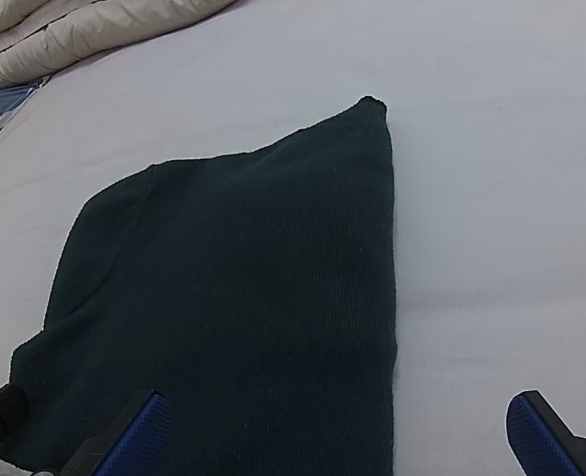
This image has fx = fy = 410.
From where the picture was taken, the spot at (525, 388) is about 0.187 m away.
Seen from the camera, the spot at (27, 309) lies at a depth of 0.334 m.
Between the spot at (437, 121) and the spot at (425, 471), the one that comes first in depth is the spot at (425, 471).
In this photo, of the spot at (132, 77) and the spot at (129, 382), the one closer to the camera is the spot at (129, 382).
